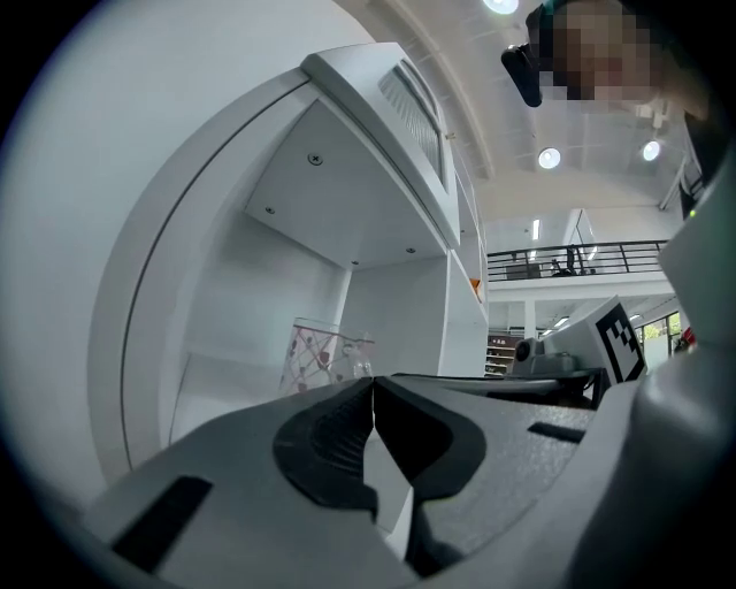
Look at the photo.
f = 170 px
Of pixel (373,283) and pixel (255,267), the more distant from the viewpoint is pixel (373,283).
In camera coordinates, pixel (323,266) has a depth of 36.5 centimeters.
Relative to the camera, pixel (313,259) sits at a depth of 34.6 centimeters.
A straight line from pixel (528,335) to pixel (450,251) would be 435.7 centimeters long.
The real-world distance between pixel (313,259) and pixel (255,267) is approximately 11.6 centimeters.
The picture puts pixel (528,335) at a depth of 294.3 centimeters.
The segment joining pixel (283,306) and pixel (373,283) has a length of 17.8 centimeters.
